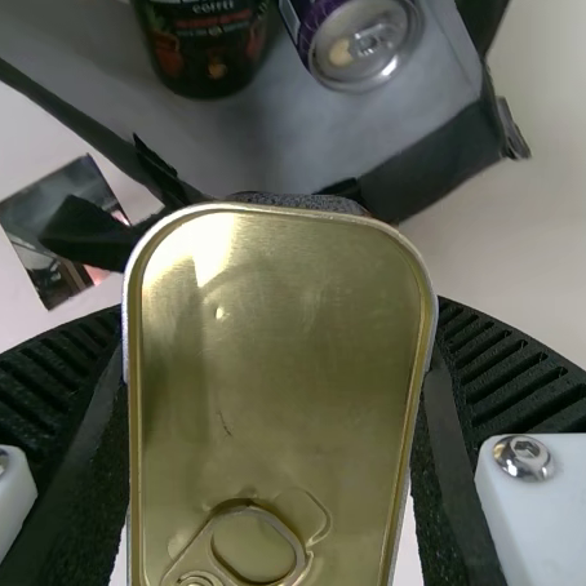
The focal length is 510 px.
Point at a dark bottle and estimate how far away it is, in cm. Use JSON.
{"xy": [202, 23], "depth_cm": 22.8}
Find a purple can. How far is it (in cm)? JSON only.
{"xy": [355, 32], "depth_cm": 22.2}
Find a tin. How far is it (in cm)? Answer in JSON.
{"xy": [279, 407], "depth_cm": 9.7}
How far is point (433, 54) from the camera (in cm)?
23.0
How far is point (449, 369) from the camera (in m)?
0.091
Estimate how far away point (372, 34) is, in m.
0.226
